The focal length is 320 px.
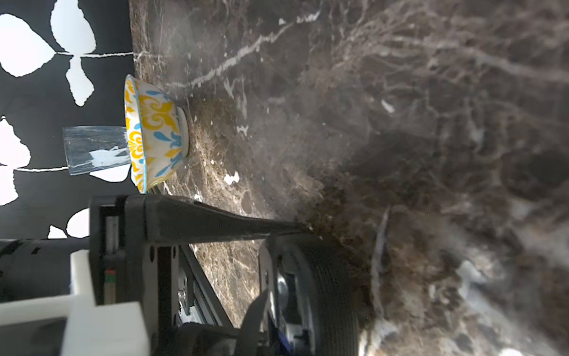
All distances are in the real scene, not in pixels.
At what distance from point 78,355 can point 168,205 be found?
3.04 inches

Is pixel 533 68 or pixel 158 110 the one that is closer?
pixel 533 68

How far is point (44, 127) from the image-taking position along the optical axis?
1.846ft

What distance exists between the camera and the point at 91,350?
0.070 meters

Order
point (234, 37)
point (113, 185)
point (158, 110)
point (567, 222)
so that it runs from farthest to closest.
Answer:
point (113, 185) → point (158, 110) → point (234, 37) → point (567, 222)

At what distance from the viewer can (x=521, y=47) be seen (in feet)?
0.292

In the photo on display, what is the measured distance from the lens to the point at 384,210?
0.131m

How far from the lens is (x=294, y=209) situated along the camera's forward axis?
0.602 feet

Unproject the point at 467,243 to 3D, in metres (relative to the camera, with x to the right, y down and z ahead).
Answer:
(0.055, 0.019, 0.107)

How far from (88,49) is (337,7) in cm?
61.1

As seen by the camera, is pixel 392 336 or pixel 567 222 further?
pixel 392 336

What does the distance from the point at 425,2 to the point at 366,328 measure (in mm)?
121

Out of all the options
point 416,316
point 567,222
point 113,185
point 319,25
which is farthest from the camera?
point 113,185

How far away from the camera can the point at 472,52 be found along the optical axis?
0.098m

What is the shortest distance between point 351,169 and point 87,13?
2.085ft

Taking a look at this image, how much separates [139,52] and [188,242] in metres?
0.483

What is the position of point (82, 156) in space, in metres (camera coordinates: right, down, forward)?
(-0.349, -0.034, 0.496)

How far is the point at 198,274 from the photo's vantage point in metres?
0.363

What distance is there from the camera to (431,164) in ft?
0.368

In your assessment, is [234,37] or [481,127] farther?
[234,37]

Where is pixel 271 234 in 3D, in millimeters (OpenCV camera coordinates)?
(-8, 27, 160)

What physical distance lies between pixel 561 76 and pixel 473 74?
0.74 inches

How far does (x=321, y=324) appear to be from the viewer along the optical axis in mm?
115
